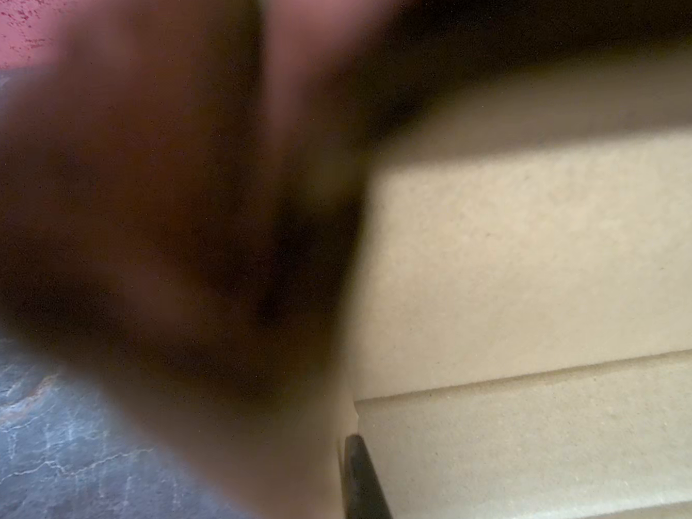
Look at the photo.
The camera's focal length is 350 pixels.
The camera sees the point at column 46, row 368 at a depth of 7 in.
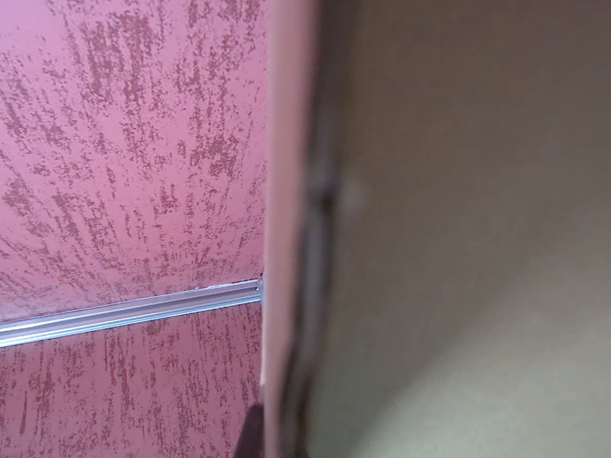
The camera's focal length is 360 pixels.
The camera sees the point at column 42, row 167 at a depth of 12 in.
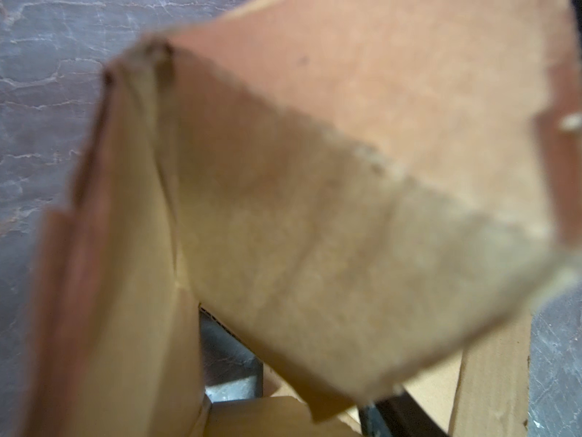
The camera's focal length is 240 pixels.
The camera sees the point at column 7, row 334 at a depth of 5 in.
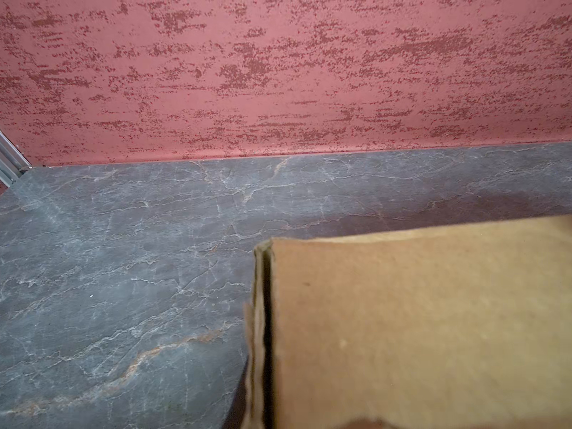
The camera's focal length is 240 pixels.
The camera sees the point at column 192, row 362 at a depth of 8 in.
